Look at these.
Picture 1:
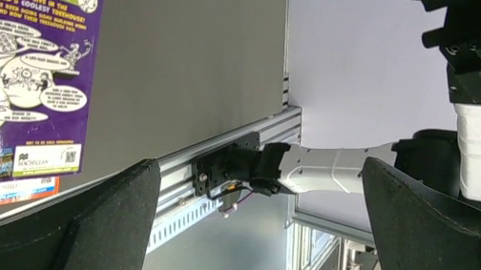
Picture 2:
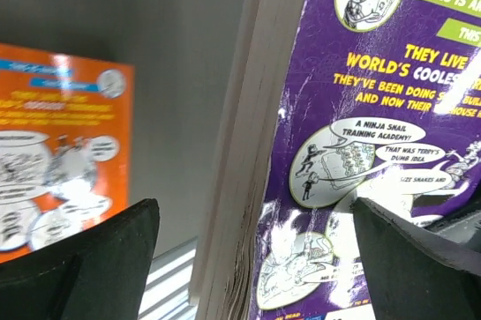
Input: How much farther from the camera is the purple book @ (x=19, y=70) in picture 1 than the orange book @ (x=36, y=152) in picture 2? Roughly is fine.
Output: 8 cm
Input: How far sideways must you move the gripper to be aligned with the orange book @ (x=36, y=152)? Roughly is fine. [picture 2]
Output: 16 cm to the left
